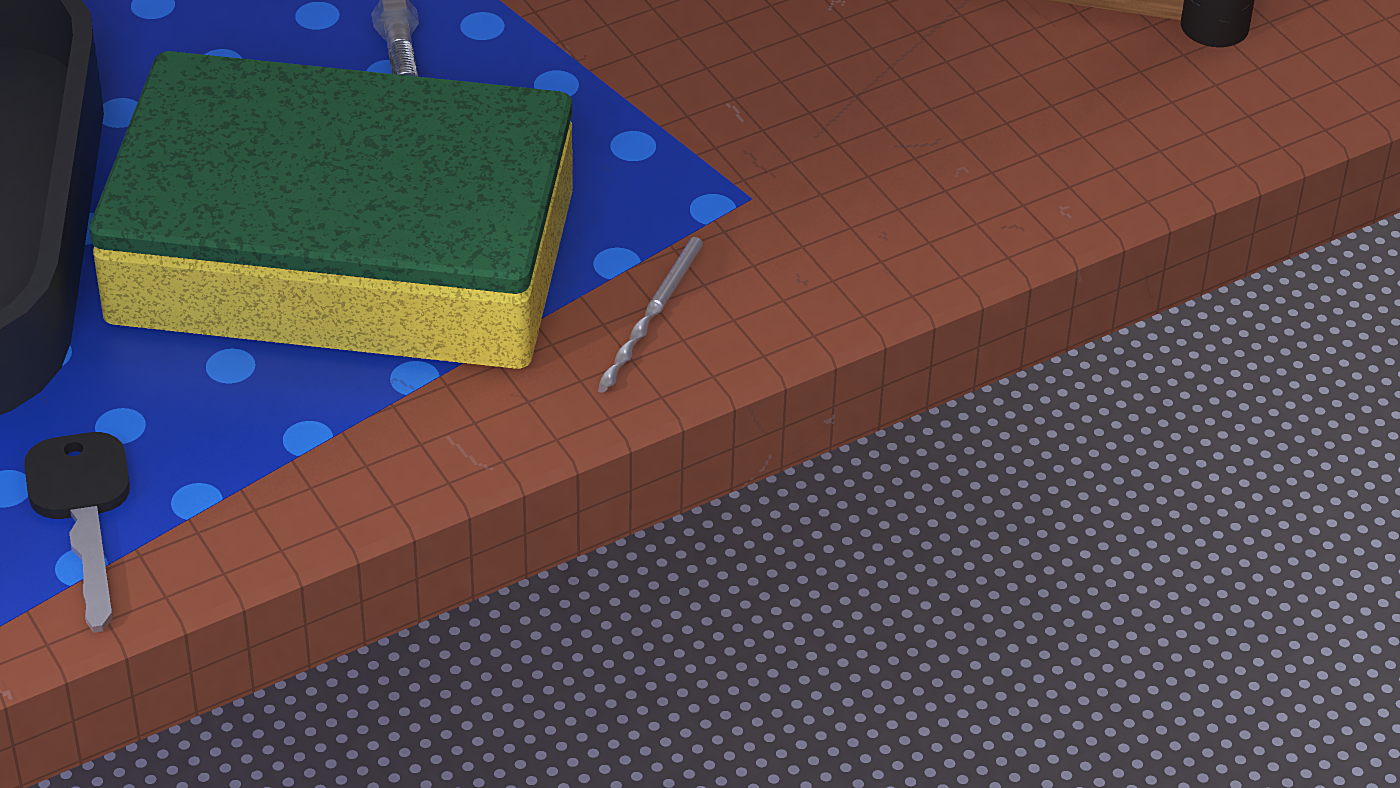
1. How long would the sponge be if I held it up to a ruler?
Around 98 mm long.
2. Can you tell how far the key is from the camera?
About 675 mm from the camera.
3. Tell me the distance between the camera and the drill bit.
Close to 719 mm.
